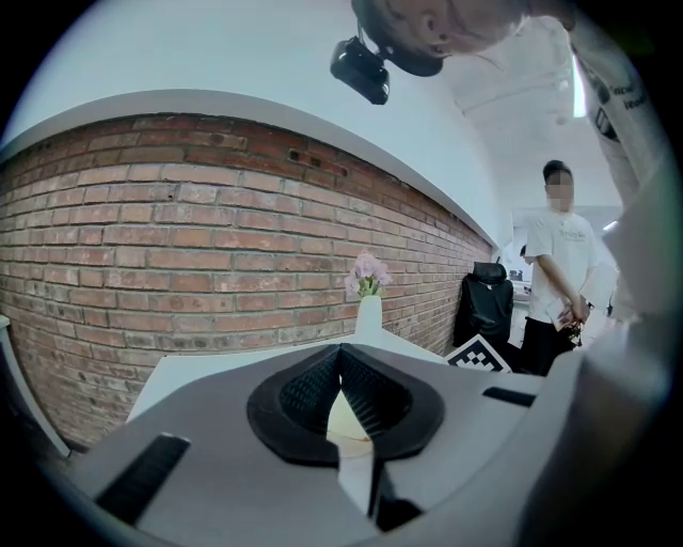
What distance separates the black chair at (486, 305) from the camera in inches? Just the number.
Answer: 43.6
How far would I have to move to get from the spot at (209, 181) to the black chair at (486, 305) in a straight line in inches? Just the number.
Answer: 73.8
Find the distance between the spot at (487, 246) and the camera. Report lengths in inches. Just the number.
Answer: 71.4
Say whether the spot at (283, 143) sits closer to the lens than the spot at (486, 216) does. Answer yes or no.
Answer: Yes.
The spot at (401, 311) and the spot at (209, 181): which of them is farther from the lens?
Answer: spot at (401, 311)
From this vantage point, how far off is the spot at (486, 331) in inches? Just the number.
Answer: 38.9
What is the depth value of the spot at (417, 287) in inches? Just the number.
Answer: 33.1
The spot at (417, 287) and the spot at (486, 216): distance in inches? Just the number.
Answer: 51.4
